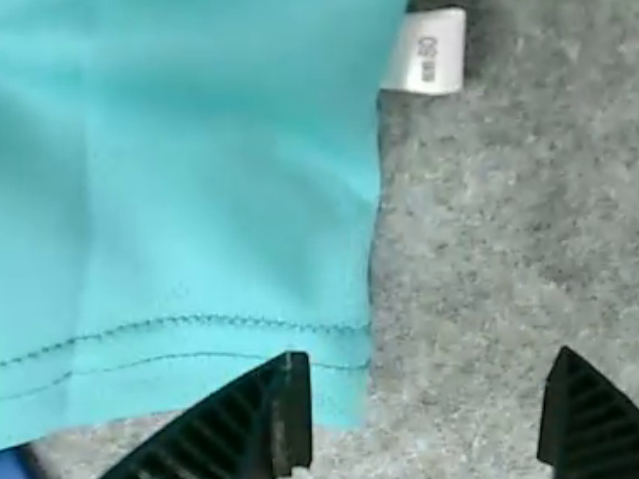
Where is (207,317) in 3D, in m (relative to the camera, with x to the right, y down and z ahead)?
(-0.022, 0.016, 0.156)

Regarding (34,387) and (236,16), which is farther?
(34,387)

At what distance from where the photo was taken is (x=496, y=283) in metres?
0.15

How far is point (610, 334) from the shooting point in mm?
151

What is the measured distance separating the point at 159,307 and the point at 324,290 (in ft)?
0.11

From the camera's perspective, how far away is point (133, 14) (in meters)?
0.13

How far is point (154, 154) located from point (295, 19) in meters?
0.04

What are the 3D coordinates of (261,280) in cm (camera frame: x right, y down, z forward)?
(-1.1, 0.8, 15.2)

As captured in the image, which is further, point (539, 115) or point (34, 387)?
point (34, 387)

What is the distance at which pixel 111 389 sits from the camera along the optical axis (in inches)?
6.41

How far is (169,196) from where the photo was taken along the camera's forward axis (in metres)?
0.15

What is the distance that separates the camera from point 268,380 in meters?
0.12

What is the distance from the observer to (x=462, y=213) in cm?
14.0

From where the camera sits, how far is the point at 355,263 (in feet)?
0.49

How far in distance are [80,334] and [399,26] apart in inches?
3.46

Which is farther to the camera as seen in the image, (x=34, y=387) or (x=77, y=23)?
(x=34, y=387)

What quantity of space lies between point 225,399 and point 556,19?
8.0 cm

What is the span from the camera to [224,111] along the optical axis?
5.51 inches

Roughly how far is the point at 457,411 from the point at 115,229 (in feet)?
0.26

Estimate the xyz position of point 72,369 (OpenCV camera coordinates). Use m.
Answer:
(-0.051, 0.027, 0.162)
